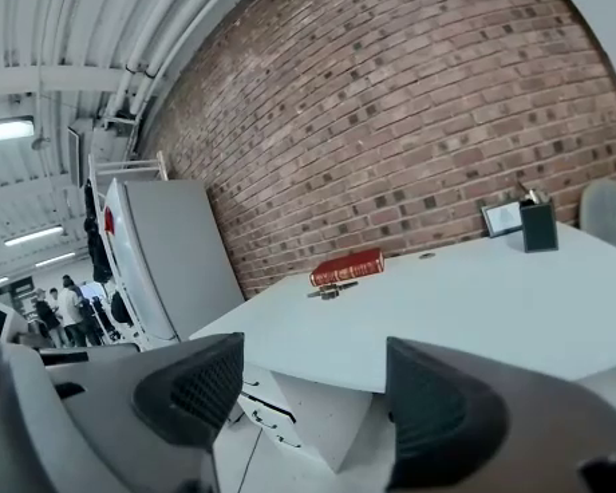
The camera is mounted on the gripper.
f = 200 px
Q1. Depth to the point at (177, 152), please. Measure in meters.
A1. 1.395 meters

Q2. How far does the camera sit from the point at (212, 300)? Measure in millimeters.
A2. 1072 millimeters

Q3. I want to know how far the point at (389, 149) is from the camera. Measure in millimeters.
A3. 677 millimeters

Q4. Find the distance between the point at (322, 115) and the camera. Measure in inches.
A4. 30.1 inches

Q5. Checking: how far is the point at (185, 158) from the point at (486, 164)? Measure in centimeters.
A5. 181.3 centimeters

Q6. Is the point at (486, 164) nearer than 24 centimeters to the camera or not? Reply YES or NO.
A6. NO

